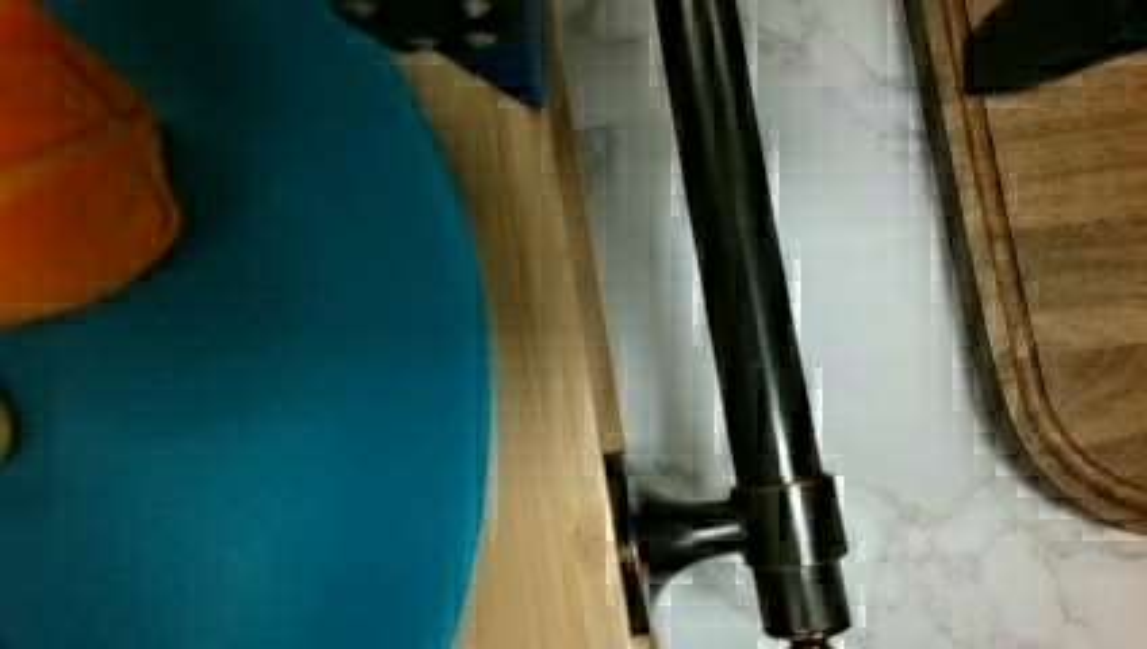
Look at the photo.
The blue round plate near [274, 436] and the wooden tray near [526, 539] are 54 mm apart.
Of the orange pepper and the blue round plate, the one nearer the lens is the orange pepper.
